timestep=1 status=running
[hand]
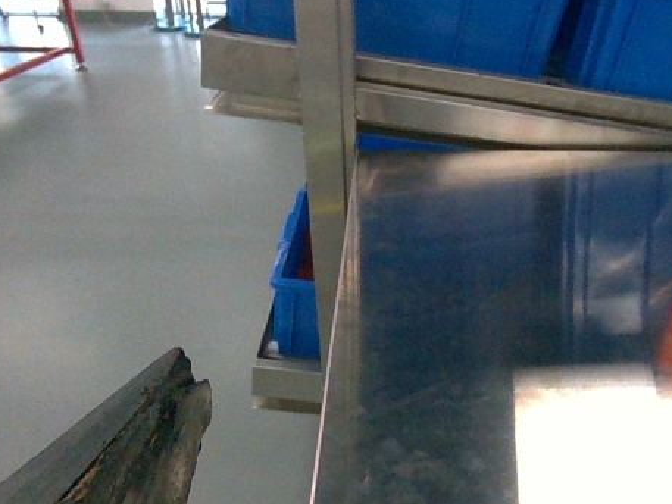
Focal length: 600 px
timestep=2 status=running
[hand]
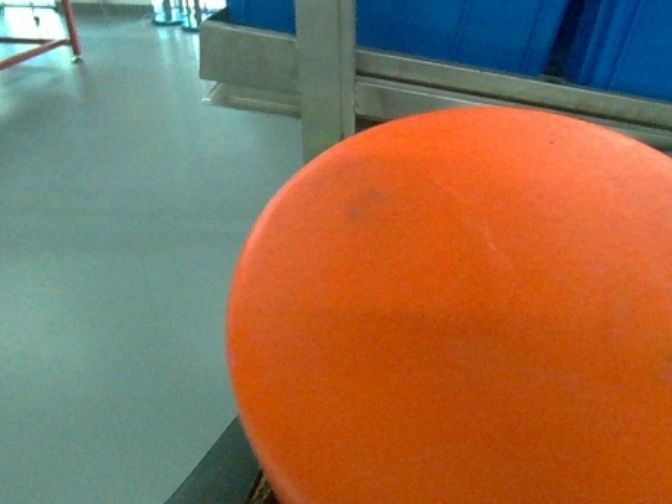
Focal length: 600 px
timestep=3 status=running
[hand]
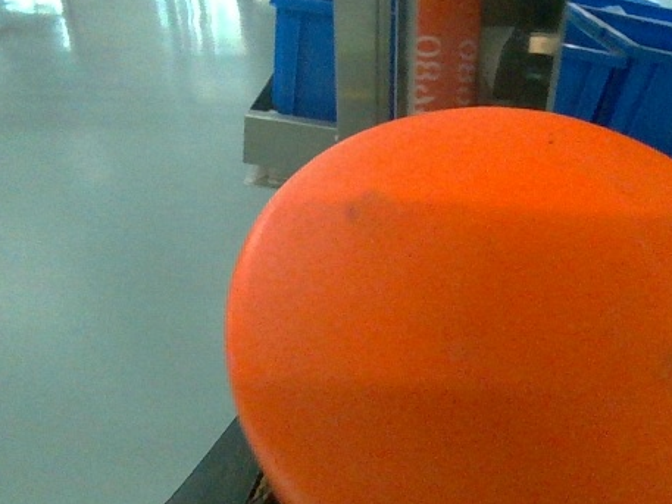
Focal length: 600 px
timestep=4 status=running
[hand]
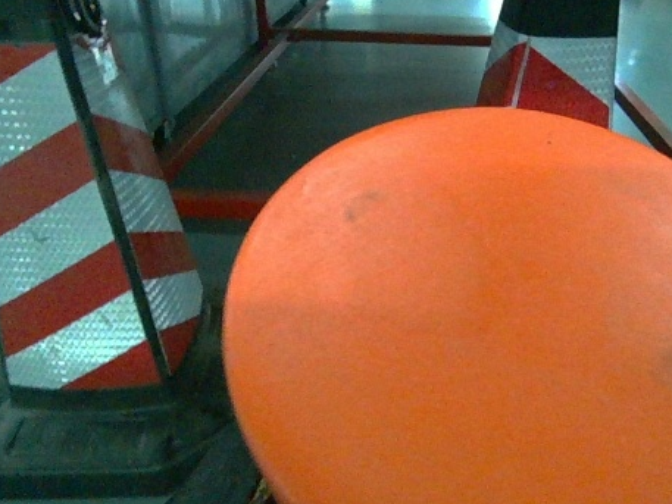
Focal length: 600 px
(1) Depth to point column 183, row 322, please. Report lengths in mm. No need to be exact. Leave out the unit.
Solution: 802
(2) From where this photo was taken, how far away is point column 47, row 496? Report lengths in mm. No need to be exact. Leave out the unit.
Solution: 743
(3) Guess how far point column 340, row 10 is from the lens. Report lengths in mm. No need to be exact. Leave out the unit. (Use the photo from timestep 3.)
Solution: 639
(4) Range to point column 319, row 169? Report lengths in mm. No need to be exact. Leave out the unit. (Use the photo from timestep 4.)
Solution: 81
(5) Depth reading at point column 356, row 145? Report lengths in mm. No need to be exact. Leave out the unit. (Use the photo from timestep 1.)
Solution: 746
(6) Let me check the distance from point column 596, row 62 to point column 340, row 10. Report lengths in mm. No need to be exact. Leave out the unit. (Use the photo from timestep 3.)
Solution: 366
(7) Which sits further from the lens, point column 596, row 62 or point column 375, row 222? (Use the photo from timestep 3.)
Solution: point column 596, row 62
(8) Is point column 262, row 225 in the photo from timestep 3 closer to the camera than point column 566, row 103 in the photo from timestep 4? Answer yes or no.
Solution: Yes.
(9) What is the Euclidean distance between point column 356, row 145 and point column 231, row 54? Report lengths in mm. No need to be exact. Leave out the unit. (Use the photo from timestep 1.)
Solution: 182
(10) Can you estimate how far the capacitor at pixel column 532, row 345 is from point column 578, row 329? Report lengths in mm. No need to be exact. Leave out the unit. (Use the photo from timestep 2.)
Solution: 5
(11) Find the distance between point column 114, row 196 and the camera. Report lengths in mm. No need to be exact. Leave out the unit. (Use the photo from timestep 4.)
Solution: 650
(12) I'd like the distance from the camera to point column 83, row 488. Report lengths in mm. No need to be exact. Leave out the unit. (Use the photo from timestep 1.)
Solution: 73
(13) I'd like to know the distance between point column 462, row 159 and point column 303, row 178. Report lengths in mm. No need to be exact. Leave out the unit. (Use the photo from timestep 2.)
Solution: 21
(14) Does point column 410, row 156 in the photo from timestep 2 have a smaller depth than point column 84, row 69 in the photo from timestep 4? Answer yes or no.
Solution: Yes.
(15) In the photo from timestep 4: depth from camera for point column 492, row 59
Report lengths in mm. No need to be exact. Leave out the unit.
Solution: 670
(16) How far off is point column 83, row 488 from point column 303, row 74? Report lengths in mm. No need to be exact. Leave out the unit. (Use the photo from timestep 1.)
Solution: 649
